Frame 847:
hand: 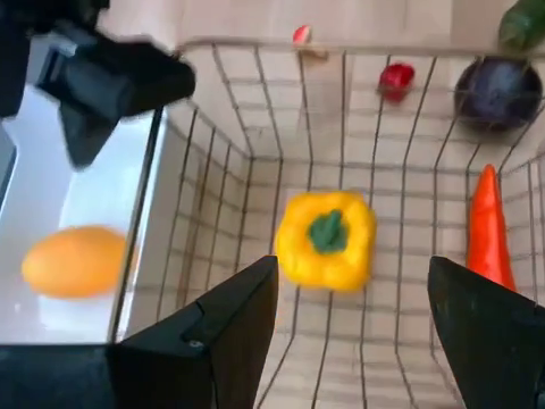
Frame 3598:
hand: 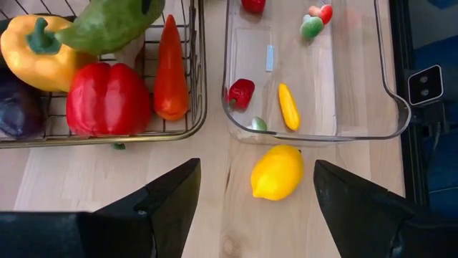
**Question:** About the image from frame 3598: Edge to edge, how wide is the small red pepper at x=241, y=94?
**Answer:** Best guess: 1.1 inches.

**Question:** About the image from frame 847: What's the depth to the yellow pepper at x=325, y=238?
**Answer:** Roughly 9.7 inches.

